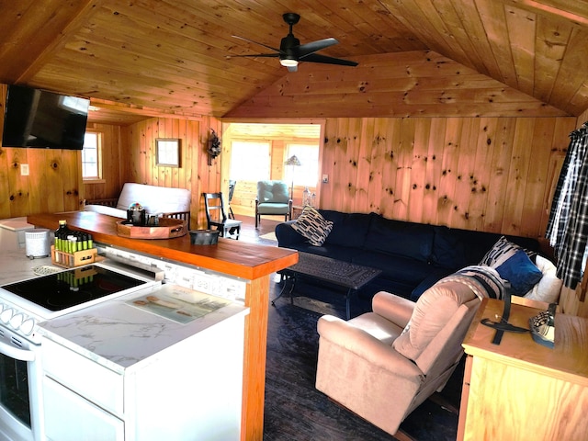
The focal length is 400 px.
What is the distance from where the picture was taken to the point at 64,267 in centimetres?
214

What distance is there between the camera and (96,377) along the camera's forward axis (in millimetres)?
1324

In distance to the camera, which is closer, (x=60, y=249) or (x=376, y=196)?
(x=60, y=249)

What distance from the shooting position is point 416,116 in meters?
4.71

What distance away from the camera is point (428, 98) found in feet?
15.1

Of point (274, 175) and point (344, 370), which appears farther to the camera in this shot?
point (274, 175)

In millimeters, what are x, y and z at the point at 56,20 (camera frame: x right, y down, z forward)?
(-1931, -1625, 3285)

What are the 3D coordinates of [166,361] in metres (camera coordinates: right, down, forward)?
(-0.43, 0.48, 1.36)

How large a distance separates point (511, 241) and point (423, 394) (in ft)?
7.95

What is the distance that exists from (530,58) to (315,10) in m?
1.98

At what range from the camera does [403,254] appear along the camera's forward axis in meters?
4.57

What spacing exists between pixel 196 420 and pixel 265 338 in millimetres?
484

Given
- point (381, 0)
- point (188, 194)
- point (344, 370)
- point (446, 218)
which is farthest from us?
point (188, 194)

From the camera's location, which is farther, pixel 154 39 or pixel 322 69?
pixel 322 69

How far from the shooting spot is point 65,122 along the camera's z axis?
14.4ft

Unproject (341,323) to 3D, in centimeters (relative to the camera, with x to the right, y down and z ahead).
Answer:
(28, 61, 238)

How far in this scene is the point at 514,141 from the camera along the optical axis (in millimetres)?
4211

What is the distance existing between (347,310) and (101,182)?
563 centimetres

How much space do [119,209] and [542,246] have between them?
6.11m

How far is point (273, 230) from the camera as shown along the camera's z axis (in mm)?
7957

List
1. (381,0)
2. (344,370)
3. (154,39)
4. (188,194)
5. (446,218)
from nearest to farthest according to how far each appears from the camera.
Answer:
(344,370), (381,0), (154,39), (446,218), (188,194)

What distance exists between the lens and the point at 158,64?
4441 millimetres

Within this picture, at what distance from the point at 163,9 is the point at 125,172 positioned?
4712 millimetres
